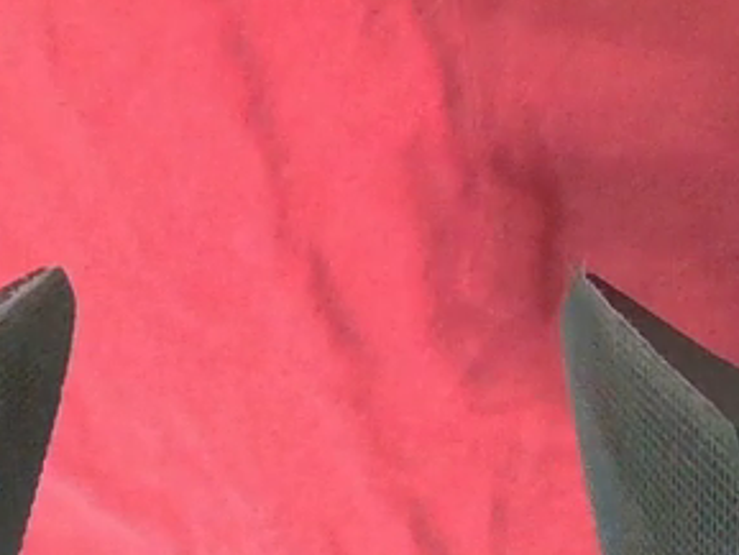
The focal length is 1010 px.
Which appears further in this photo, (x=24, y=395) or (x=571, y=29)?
(x=571, y=29)

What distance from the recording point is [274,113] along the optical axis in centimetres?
22.1

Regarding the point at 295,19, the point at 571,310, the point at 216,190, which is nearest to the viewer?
the point at 571,310

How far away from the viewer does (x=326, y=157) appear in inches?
8.65

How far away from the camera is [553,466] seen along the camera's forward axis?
0.225 meters

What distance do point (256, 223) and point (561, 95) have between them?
81 millimetres

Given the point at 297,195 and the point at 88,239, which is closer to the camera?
the point at 297,195

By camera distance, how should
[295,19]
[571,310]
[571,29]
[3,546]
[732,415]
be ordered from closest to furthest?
[732,415], [3,546], [571,310], [571,29], [295,19]

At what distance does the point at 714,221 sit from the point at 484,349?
0.058 m

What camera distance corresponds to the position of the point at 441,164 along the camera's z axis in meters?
0.208

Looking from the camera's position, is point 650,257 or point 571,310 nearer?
point 571,310

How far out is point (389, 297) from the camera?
0.227m

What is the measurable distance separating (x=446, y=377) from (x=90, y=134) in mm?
107

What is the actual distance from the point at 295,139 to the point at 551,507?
99mm

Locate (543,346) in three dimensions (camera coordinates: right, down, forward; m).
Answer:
(0.036, 0.014, 0.214)

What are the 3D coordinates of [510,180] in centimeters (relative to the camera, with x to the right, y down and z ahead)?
(2.8, -2.0, 20.2)

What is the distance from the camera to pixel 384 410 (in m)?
0.240

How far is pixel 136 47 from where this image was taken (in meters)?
0.232

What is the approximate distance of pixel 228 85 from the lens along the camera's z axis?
22.4 cm

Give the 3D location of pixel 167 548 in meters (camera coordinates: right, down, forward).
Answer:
(-0.058, 0.078, 0.299)

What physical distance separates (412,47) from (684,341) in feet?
0.337

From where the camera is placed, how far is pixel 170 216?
248 millimetres

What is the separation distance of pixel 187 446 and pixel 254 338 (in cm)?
4.6
